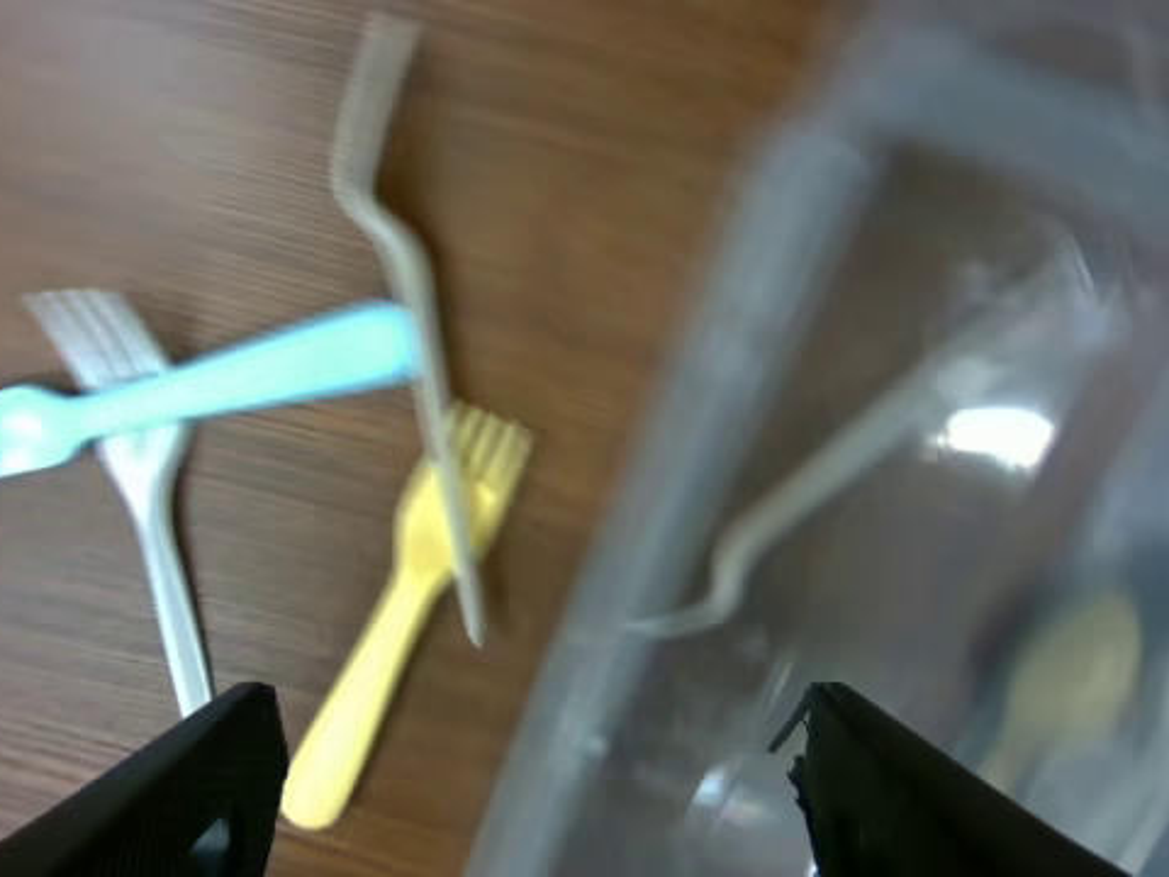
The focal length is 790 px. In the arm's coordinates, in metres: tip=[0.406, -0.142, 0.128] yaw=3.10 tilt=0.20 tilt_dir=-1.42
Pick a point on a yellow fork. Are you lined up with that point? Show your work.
Yellow fork: at (490, 439)
Spot straight below the gripper: (565, 435)
Error right in the picture: about -0.021 m
Error up in the picture: about -0.001 m
Picture right, in the arm's axes = (cos(yaw), sin(yaw)) = (cos(3.10), sin(3.10)) = (-0.999, 0.042)
Picture up, in the arm's axes = (-sin(yaw), cos(yaw)) = (-0.042, -0.999)
Move = error right * picture right + error up * picture up = -0.021 * (-0.999, 0.042) + (-0.001) * (-0.042, -0.999) = (0.021, 0.000) m
Goal = tip + move = (0.406, -0.142) + (0.021, 0.000) = (0.427, -0.142) m
Length of the move = sqrt(0.021^2 + 0.000^2) = 0.021 m
Lined up (within 0.02 m)? 0.021 >= 0.02, so no
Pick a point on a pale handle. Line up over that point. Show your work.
Pale handle: at (339, 739)
Spot straight below the gripper: (565, 435)
Error right in the picture: about -0.071 m
Error up in the picture: about -0.101 m
Picture right, in the arm's axes = (cos(yaw), sin(yaw)) = (cos(3.10), sin(3.10)) = (-0.999, 0.042)
Picture up, in the arm's axes = (-sin(yaw), cos(yaw)) = (-0.042, -0.999)
Move = error right * picture right + error up * picture up = -0.071 * (-0.999, 0.042) + (-0.101) * (-0.042, -0.999) = (0.075, 0.098) m
Goal = tip + move = (0.406, -0.142) + (0.075, 0.098) = (0.481, -0.044) m
Length of the move = sqrt(0.075^2 + 0.098^2) = 0.123 m
Lined up already (within 0.02 m)? 0.123 >= 0.02, so no
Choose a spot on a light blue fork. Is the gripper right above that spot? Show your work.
Light blue fork: at (15, 429)
Spot straight below the gripper: (565, 435)
Error right in the picture: about -0.164 m
Error up in the picture: about 0.000 m
Picture right, in the arm's axes = (cos(yaw), sin(yaw)) = (cos(3.10), sin(3.10)) = (-0.999, 0.042)
Picture up, in the arm's axes = (-sin(yaw), cos(yaw)) = (-0.042, -0.999)
Move = error right * picture right + error up * picture up = -0.164 * (-0.999, 0.042) + 0.000 * (-0.042, -0.999) = (0.164, -0.007) m
Goal = tip + move = (0.406, -0.142) + (0.164, -0.007) = (0.570, -0.149) m
Length of the move = sqrt(0.164^2 + (-0.007)^2) = 0.164 m
Lined up (within 0.02 m)? 0.164 >= 0.02, so no
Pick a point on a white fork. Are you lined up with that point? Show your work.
White fork: at (96, 330)
Spot straight below the gripper: (565, 435)
Error right in the picture: about -0.134 m
Error up in the picture: about 0.029 m
Picture right, in the arm's axes = (cos(yaw), sin(yaw)) = (cos(3.10), sin(3.10)) = (-0.999, 0.042)
Picture up, in the arm's axes = (-sin(yaw), cos(yaw)) = (-0.042, -0.999)
Move = error right * picture right + error up * picture up = -0.134 * (-0.999, 0.042) + 0.029 * (-0.042, -0.999) = (0.133, -0.035) m
Goal = tip + move = (0.406, -0.142) + (0.133, -0.035) = (0.539, -0.177) m
Length of the move = sqrt(0.133^2 + (-0.035)^2) = 0.138 m
Lined up (within 0.02 m)? 0.138 >= 0.02, so no
